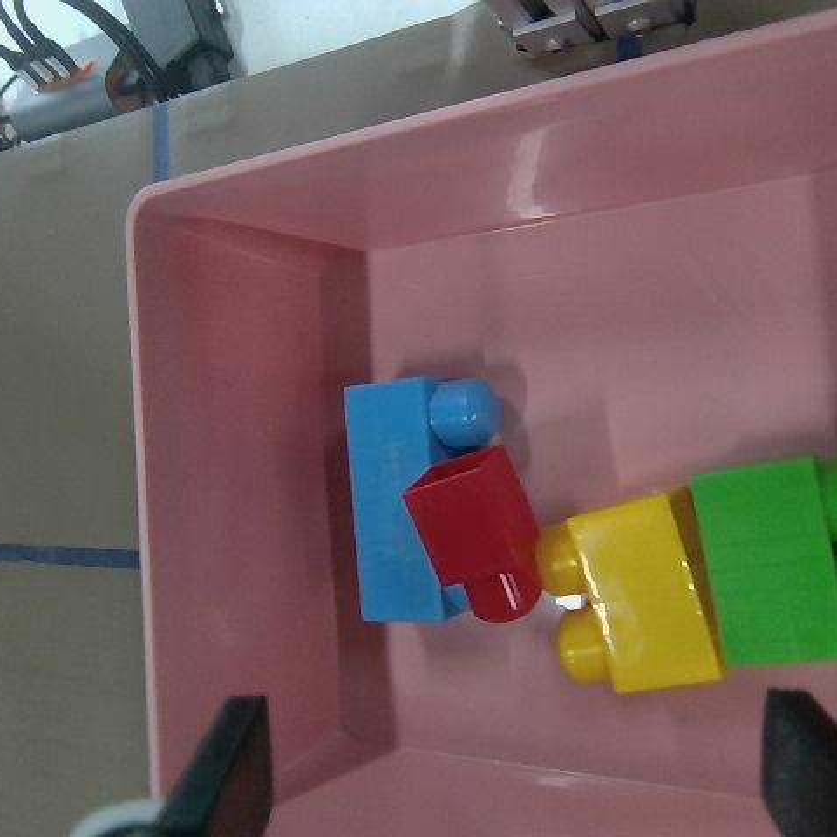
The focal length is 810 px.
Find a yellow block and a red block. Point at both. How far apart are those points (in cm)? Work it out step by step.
Yellow block: at (644, 635), depth ~ 27.3 cm
Red block: at (469, 506), depth ~ 28.4 cm
Gap in the image plane ~ 7.2 cm
Depth gap = 28.4 - 27.3 = 1.1 cm
Distance = sqrt(gap in the image plane**2 + depth gap**2) = sqrt(7.2**2 + 1.1**2) = 7.3 cm
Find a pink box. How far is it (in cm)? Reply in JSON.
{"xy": [714, 253], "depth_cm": 29.4}
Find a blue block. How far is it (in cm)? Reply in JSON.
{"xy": [403, 422], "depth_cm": 31.5}
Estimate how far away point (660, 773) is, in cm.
30.7
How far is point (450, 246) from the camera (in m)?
0.342
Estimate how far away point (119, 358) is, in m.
0.436
